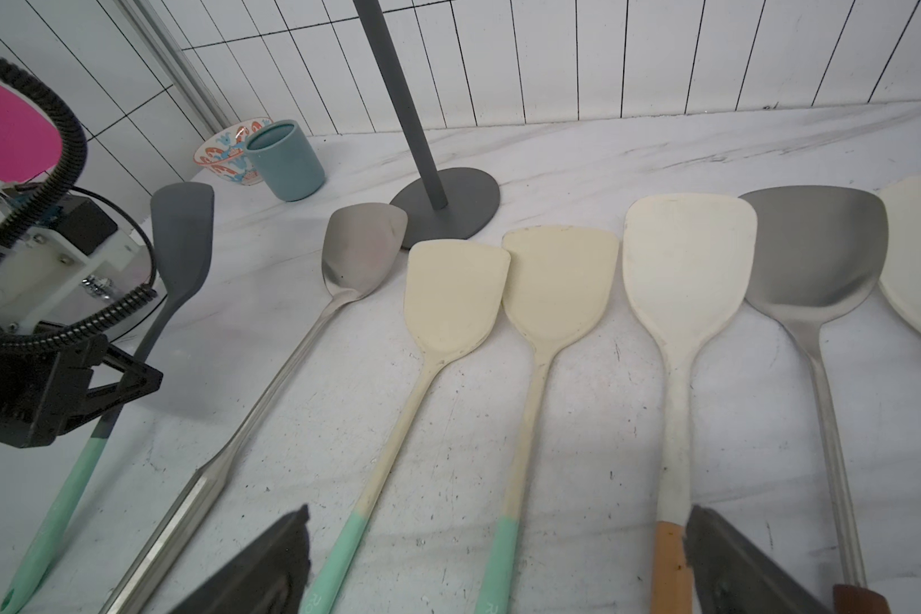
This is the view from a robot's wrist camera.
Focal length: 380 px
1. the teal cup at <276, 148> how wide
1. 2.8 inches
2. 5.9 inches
1
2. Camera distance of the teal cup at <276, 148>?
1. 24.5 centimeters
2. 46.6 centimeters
2
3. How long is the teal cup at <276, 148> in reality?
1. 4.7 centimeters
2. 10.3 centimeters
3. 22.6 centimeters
2
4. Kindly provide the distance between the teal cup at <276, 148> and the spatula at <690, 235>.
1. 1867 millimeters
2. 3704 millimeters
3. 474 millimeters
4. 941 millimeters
3
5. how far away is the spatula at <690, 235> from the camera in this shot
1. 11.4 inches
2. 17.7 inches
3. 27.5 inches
1
